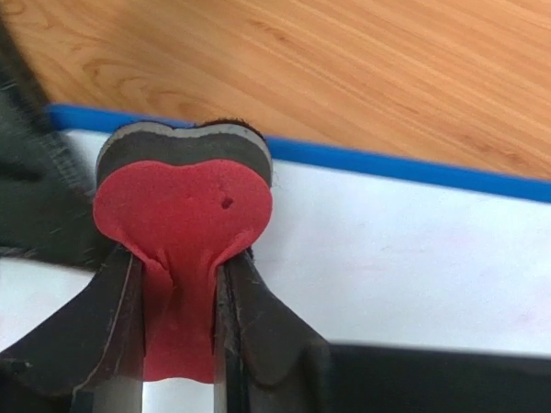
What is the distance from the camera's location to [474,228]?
0.178m

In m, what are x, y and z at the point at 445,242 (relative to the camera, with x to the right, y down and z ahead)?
(0.047, 0.010, 0.177)

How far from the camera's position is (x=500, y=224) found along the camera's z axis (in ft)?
0.589

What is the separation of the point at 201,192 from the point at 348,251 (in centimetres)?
6.4

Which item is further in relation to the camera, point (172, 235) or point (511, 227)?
point (511, 227)

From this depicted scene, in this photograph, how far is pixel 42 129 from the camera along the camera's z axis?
0.136m

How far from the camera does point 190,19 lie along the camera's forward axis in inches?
12.98

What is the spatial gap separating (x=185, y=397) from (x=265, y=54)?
21.1cm

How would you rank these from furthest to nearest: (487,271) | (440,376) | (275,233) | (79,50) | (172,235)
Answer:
(79,50)
(487,271)
(275,233)
(172,235)
(440,376)

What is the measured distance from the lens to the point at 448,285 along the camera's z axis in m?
0.181

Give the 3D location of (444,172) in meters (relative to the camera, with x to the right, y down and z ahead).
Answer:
(0.045, -0.010, 0.171)

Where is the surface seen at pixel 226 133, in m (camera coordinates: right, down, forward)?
(-0.010, -0.015, 0.122)

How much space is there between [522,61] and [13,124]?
31.9cm

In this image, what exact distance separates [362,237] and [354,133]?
0.566 ft

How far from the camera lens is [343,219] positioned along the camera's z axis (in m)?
0.166

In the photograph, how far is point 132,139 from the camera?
11.8 cm

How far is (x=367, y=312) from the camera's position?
0.176 meters

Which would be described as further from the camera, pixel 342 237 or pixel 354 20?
pixel 354 20

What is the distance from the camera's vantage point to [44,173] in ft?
0.461

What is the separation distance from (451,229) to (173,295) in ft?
0.287

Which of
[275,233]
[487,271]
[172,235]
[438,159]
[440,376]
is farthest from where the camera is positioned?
[438,159]

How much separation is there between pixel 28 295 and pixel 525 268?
0.149 m

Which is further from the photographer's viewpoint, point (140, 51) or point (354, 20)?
point (354, 20)
